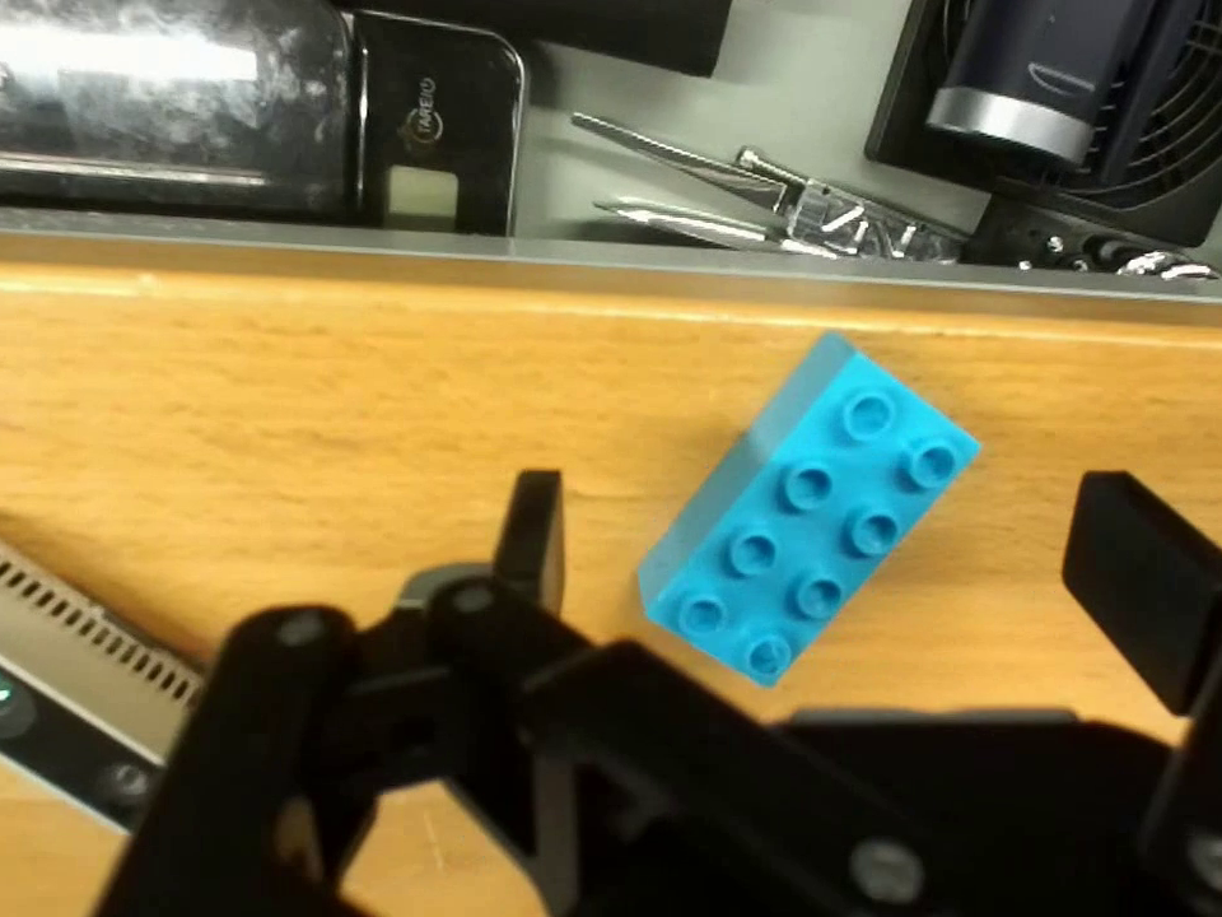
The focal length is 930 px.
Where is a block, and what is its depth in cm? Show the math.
Location: (814, 524)
Endpoints: (695, 648), (906, 387)
Size in pixels = √((906 − 695)² + (648 − 387)²) = 336 px
Actual size ≈ 6.9 cm
Depth = focal length × actual size ÷ size in pixels = 930 × 6.9 ÷ 336 = 19.1 cm
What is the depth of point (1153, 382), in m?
0.196
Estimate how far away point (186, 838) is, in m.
0.077
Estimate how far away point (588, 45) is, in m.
0.283
